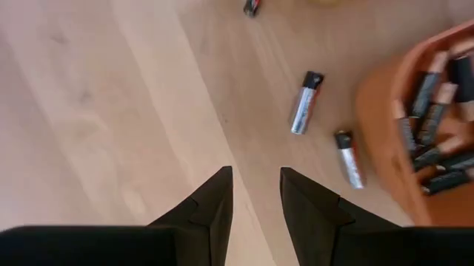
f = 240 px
> After a pan to centre the silver-and-black Energizer battery near <313, 78> that stops halfway, on which side of centre does the silver-and-black Energizer battery near <313, 78> remain, right or left?
right
> To slide the dark Duracell battery near <430, 80> away from the centre of the photo, which side of it should you push on, right or left?
left
> Stitching this image onto the right end of a panorama, would the dark Duracell battery near <430, 80> sit nearer the stitch line than the far edge?
no
